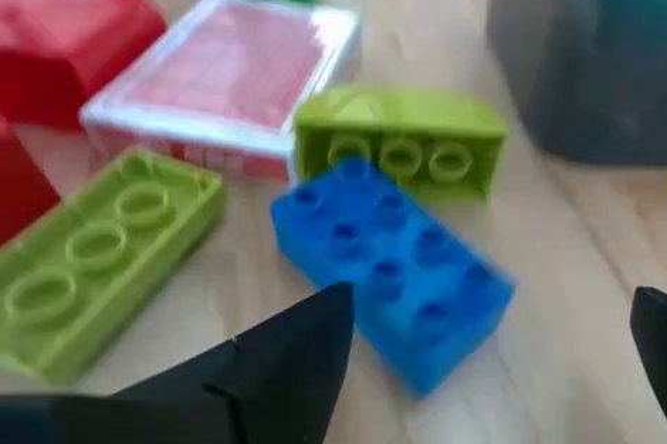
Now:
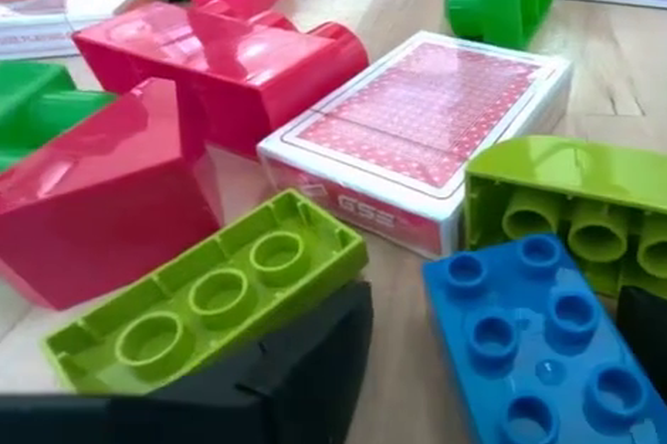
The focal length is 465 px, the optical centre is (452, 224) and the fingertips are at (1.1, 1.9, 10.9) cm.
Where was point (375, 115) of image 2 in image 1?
[195, 73]
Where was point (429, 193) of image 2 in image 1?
[266, 136]
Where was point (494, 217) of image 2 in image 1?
[320, 156]
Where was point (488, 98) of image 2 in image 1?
[296, 52]
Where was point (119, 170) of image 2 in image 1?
out of view
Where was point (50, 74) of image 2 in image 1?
out of view
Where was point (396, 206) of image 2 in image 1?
[241, 149]
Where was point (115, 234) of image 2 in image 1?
out of view
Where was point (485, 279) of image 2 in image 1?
[324, 201]
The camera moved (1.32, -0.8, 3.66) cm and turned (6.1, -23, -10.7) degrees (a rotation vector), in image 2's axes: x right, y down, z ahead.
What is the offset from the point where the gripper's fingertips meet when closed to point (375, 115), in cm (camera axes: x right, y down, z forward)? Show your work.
Same point in image 1: (195, 73)
Lens distortion: small
Corrected for the turn = (195, 73) rotated by (-6.1, 23, 10.7) degrees = (429, 117)
Shift in x = 429 - 375 = 54 px
Pixels from centre = 429 - 452 = -23 px
Depth = (focal length · move right - pixels from centre · move ahead) / shift = (465 · 1.32 - (-23) · 3.66) / 54 = (613.8 - (-84.18)) / 54 = 697.98 / 54 = 12.9 cm
Right of the camera = (x - centre x) · depth / focal length = (375 - 452) · 12.9 / 465 = -2.1 cm
Down from the camera = (y - centre y) · depth / focal length = (115 - 224) · 12.9 / 465 = -3.0 cm
From the fingertips = (right, down, depth) - fingertips = (-2.1, -3.0, 12.9) - (1.1, 1.9, 10.9) = (-3.2, -4.9, 2.0) cm
If I closed now, would that point be between the fingertips? no
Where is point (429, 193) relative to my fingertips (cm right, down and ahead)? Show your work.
Same point in image 1: (266, 136)
Lens distortion: small
Corrected for the turn = (266, 136) rotated by (-6.1, 23, 10.7) degrees = (475, 177)
Shift in x = 475 - 429 = 46 px
Pixels from centre = 475 - 452 = 23 px
Depth = (focal length · move right - pixels from centre · move ahead) / shift = (465 · 1.32 - 23 · 3.66) / 46 = (613.8 - 84.18) / 46 = 529.62 / 46 = 11.5 cm
Right of the camera = (x - centre x) · depth / focal length = (429 - 452) · 11.5 / 465 = -0.6 cm
Down from the camera = (y - centre y) · depth / focal length = (193 - 224) · 11.5 / 465 = -0.8 cm
From the fingertips = (right, down, depth) - fingertips = (-0.6, -0.8, 11.5) - (1.1, 1.9, 10.9) = (-1.7, -2.7, 0.6) cm
If I closed now, would that point be between the fingertips? no
